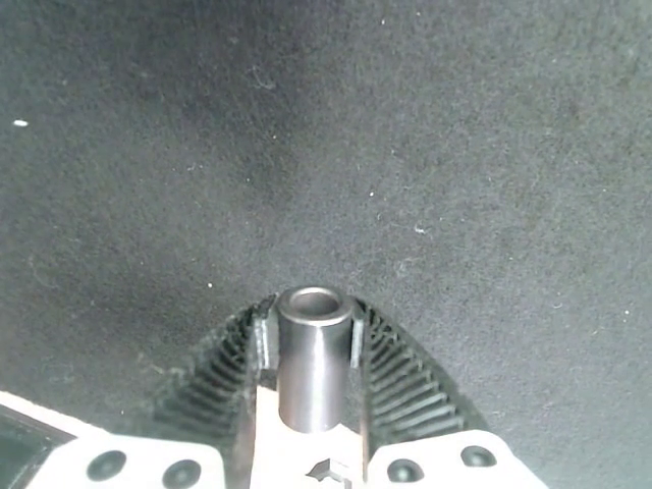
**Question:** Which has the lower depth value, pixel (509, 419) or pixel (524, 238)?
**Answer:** pixel (524, 238)

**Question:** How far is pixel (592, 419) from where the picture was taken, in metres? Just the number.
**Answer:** 0.209

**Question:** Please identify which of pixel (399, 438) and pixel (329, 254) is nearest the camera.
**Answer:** pixel (399, 438)

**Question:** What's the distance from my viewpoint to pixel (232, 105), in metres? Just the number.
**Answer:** 0.156

